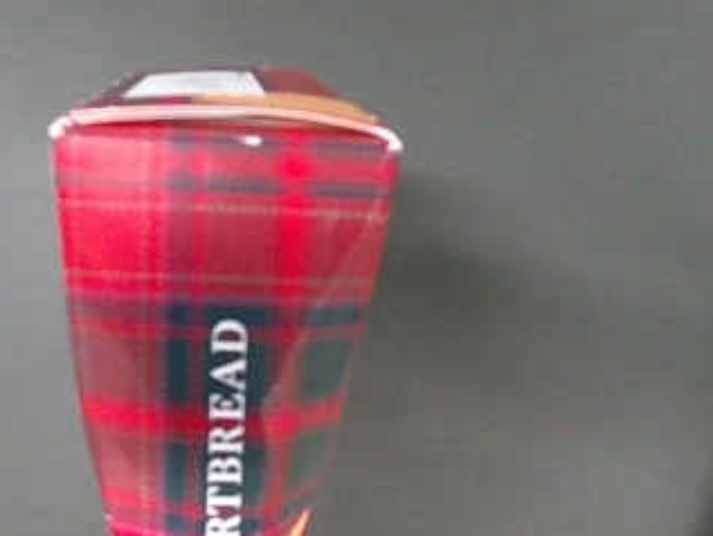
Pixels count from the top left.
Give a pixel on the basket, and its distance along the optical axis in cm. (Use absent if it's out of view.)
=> absent
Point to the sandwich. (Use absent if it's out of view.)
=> absent
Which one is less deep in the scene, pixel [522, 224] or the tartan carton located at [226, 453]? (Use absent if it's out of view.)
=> the tartan carton located at [226, 453]
